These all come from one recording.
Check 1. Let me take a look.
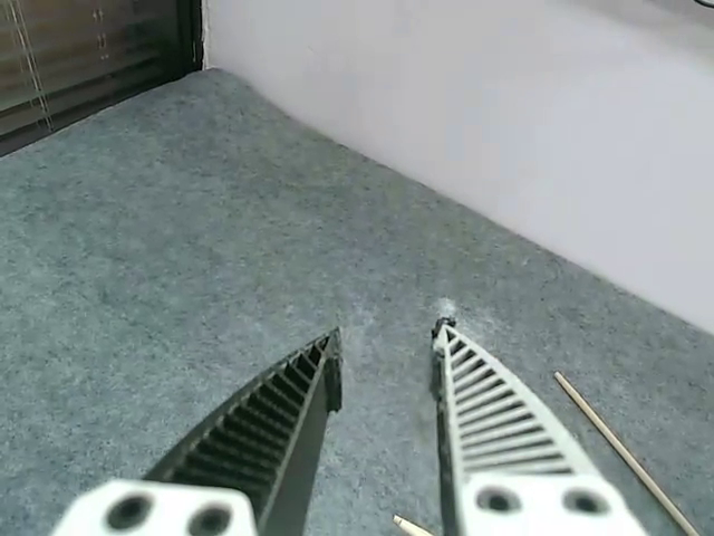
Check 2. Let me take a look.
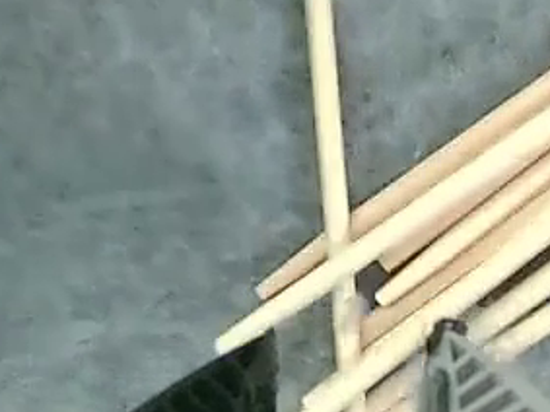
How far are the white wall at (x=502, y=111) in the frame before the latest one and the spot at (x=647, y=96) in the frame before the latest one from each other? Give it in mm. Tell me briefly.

roughly 132 millimetres

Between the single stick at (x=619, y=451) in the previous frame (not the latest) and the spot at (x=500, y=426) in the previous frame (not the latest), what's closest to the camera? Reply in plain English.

Should be the spot at (x=500, y=426) in the previous frame (not the latest).

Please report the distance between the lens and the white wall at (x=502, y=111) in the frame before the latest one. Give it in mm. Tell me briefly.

Looks like 533 millimetres.

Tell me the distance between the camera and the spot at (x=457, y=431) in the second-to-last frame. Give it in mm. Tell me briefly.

The depth is 93 millimetres.

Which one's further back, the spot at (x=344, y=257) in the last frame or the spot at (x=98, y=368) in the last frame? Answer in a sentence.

The spot at (x=98, y=368) in the last frame, it's more distant.

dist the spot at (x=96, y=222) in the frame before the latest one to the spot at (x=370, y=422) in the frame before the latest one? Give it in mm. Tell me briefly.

approx 294 millimetres

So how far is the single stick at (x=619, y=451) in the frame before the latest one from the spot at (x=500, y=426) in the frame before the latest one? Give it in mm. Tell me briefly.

Best guess: 413 millimetres.

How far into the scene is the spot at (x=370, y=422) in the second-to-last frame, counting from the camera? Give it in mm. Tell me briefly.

388 millimetres, roughly.

